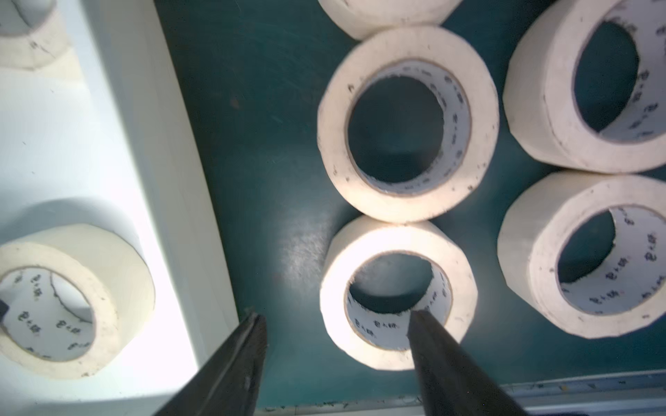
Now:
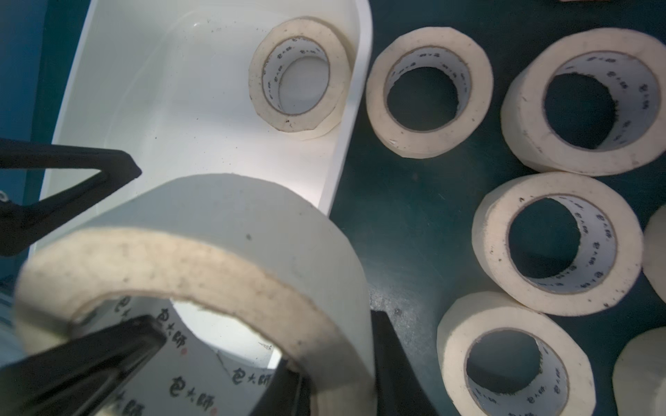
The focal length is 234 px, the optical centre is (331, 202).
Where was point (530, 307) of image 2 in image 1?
[395, 222]
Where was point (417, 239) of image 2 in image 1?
[267, 185]
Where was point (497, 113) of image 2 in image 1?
out of view
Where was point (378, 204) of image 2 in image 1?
[204, 157]
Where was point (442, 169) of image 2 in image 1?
[265, 80]
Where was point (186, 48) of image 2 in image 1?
out of view
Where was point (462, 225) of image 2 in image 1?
[312, 147]
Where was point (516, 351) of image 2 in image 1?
[408, 266]
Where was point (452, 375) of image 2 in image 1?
[337, 326]
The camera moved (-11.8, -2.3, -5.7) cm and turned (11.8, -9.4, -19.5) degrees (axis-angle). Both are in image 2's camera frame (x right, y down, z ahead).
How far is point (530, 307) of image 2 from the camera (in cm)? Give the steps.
In image 1: (395, 222)
Lens distortion: small, but non-square pixels can throw off triangulation
Depth by eye ≈ 20.7 cm
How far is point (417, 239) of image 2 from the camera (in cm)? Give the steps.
In image 1: (267, 185)
Lens distortion: small
Corrected for the turn = (267, 185) rotated by (-11.8, 9.4, 19.5) degrees = (307, 219)
Parallax in x = 307 − 417 = -110 px
Pixels from centre = 307 − 331 = -24 px
Depth = (focal length × move right − pixels from centre × move ahead) / parallax = (234 × (-11.8) − (-24) × (-5.7)) / (-110) = (-2761.2 − 136.8) / (-110) = -2898 / (-110) = 26.3 cm
